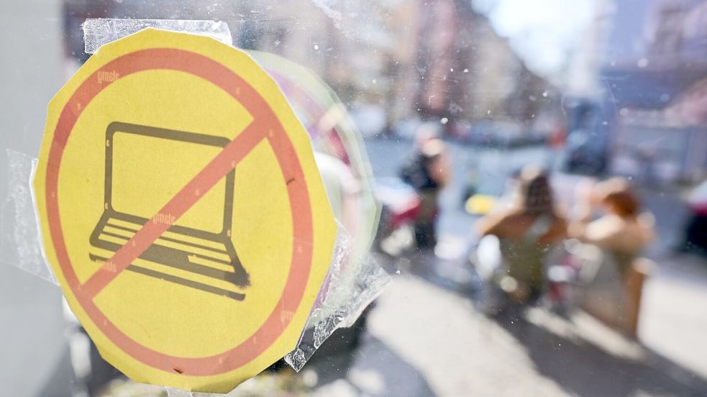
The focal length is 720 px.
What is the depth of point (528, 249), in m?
0.218
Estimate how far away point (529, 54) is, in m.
0.211
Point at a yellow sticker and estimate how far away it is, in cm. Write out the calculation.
Location: (181, 211)
Endpoints: (138, 32), (227, 389)
Span in the image = √((227 − 138)² + (389 − 32)²) = 368 px
Physical span ≈ 13.6 cm
Distance = focal length × physical span / span in the image = 720 × 13.6 / 368 = 26.6 cm
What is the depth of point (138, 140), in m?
0.269
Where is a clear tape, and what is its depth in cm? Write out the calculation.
Location: (130, 26)
Endpoints: (84, 31), (228, 28)
Span in the image = √((228 − 84)² + (31 − 28)²) = 144 px
Physical span ≈ 5.3 cm
Distance = focal length × physical span / span in the image = 720 × 5.3 / 144 = 26.5 cm
